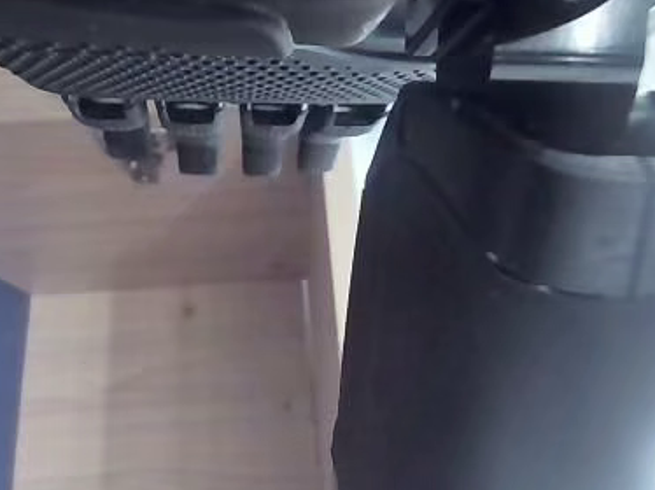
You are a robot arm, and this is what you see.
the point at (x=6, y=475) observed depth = 50.6cm
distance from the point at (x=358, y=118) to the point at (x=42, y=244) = 41.9cm
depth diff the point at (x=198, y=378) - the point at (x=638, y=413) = 53.4cm
